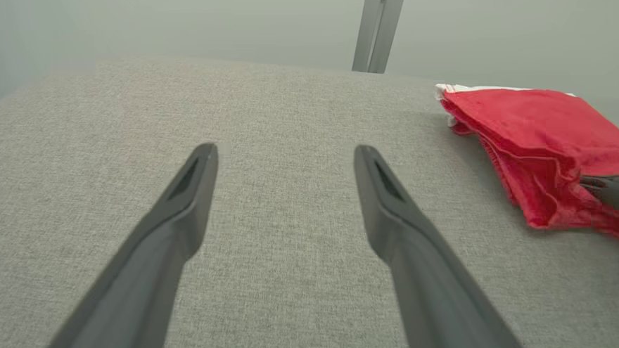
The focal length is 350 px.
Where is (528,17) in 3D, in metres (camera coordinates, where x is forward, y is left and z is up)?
(0.707, -0.451, 0.322)

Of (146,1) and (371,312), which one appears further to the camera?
(146,1)

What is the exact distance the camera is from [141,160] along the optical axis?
274 mm

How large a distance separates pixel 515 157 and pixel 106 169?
0.318m

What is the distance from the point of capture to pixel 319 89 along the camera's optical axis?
0.404 meters

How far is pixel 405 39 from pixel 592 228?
0.570 meters

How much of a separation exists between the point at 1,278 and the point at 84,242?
49mm

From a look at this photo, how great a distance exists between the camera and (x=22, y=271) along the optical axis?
19.6 cm

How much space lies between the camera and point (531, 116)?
0.986 feet

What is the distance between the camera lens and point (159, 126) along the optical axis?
31.1cm

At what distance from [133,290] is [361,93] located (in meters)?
0.376

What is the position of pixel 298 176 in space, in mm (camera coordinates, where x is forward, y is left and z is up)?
(278, 9, -2)

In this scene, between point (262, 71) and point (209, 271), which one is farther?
point (262, 71)

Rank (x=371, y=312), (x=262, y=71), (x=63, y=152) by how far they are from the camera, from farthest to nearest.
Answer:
(x=262, y=71) → (x=63, y=152) → (x=371, y=312)

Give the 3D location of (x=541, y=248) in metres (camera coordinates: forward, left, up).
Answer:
(0.255, -0.160, -0.051)

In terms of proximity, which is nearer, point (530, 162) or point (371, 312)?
point (371, 312)

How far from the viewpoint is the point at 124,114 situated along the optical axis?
0.324m

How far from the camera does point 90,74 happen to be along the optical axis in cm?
39.5

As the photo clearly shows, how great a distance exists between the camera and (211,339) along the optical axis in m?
0.188

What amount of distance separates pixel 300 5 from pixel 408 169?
0.530m

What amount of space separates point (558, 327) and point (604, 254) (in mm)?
80

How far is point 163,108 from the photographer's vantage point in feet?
1.106

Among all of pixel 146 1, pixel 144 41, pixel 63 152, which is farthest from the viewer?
pixel 144 41
